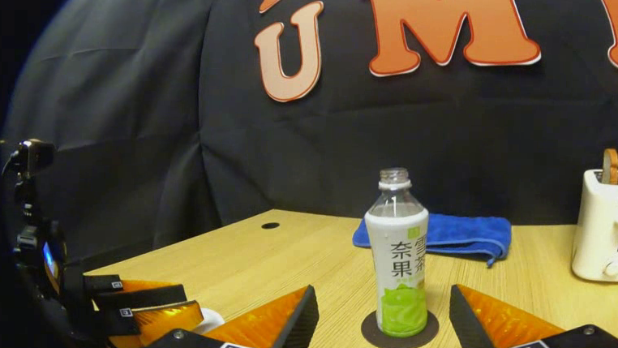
depth from camera for the point at [439, 268]
In centimetres, please. Roughly is fine. 34cm
Estimate the distance that separates the point at [452, 45] and the point at [239, 239]. In centimetres, please. Roughly is fine. 67cm
Tell me whether the point at [191, 80] is closer to the camera than the point at [437, 328]. Answer yes or no. No
Out of the point at [160, 149] and the point at [239, 239], which one is the farther away? The point at [160, 149]
